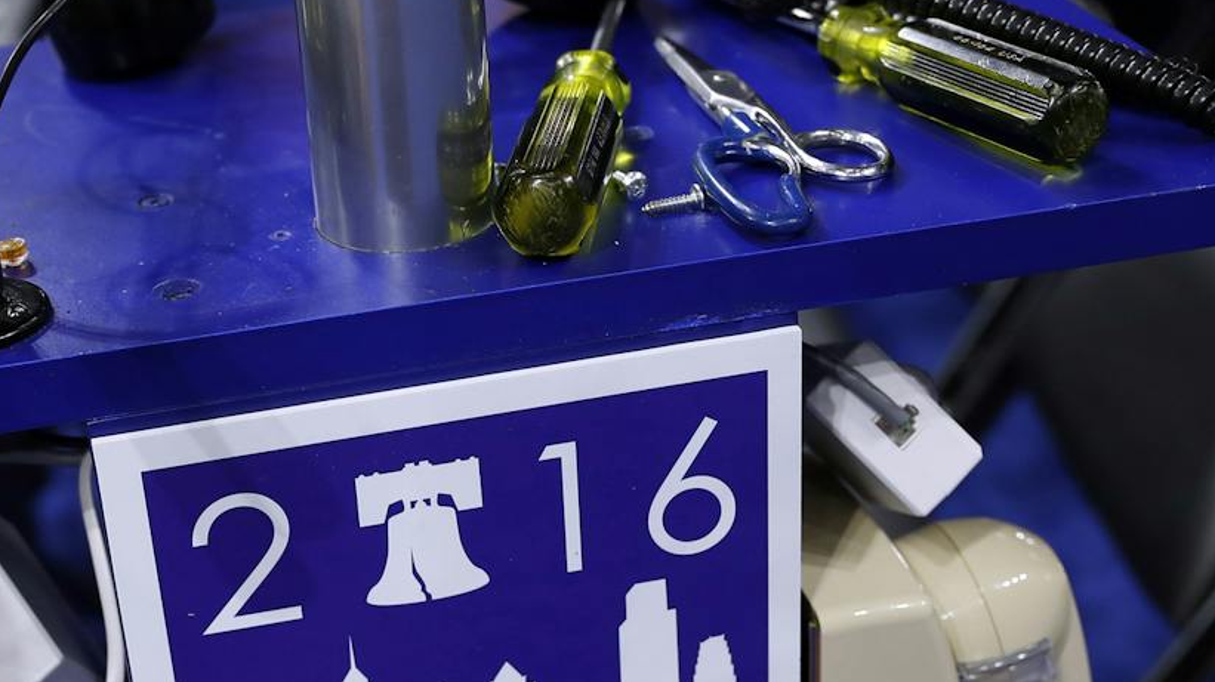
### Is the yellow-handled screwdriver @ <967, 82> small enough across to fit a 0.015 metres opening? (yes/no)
no

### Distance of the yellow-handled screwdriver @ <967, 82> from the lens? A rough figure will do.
Maybe 1.00 metres.

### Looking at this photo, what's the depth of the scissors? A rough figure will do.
It's 1.00 metres away.

